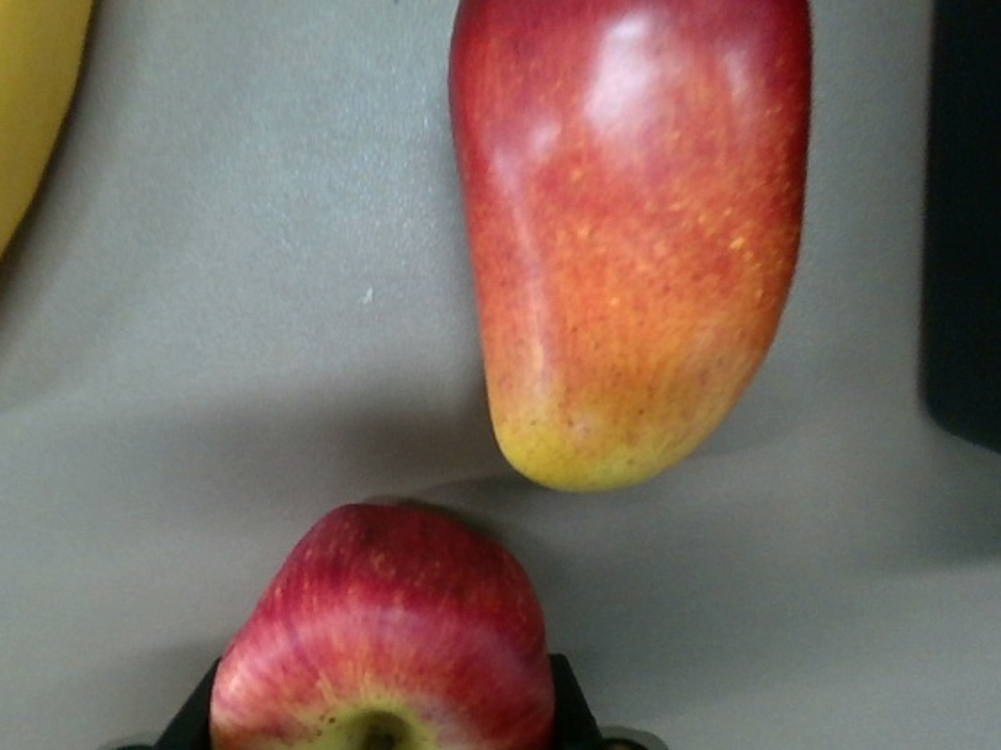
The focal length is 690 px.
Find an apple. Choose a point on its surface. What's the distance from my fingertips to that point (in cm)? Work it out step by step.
Where the fingertips would meet: pixel (393, 687), depth: about 16.4 cm
Apple: pixel (382, 711), depth: about 12.0 cm
Forward = object depth - fingertip depth = 12.0 - 16.4 = -4.4 cm
Right of the fingertips: about 0.1 cm
Down from the fingertips: about -1.3 cm
Distance = sqrt(forward^2 + right^2 + down^2) = sqrt((-4.4)^2 + 0.1^2 + (-1.3)^2) = 4.6 cm
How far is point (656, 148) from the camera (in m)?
0.11
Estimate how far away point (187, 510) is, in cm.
17.3
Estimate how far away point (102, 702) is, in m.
0.18
